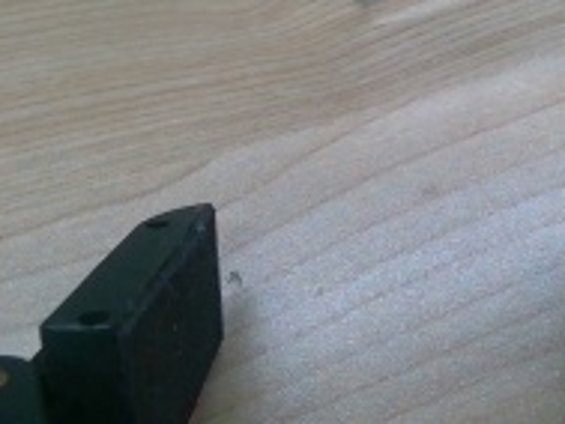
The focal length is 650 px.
what is distance of the spot at pixel (363, 318) to the camera
Reply in plain English. 0.106m, roughly.
In terms of distance from the camera, does the spot at pixel (536, 180) exceed the spot at pixel (204, 225)? yes
The spot at pixel (189, 228) or the spot at pixel (234, 347), farther from camera? Reply in plain English. The spot at pixel (234, 347), I'd say.
Depth to the spot at pixel (58, 183), please. Reply in plain English. 0.126m, roughly.
